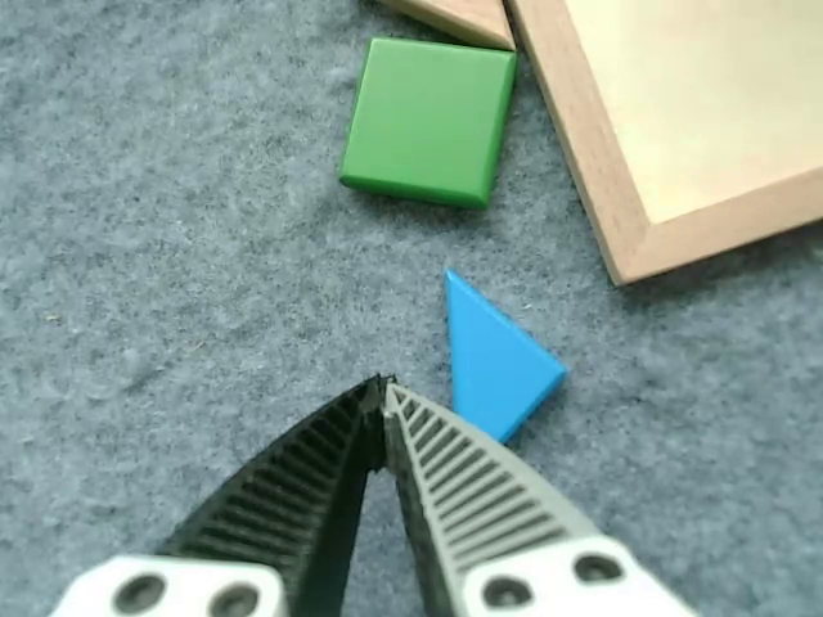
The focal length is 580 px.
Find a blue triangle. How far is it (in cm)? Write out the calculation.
Position in the image: (495, 361)
Edge pixels: (452, 385), (508, 320)
Span in pixels = sqrt((508 - 452)^2 + (385 - 320)^2) = 86 px
Real span ≈ 1.9 cm
Depth = focal length * real span / span in pixels = 580 * 1.9 / 86 = 12.8 cm
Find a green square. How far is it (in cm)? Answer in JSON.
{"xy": [431, 118], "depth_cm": 13.2}
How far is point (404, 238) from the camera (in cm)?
14.1
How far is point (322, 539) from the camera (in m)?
0.08
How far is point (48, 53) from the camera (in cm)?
16.2
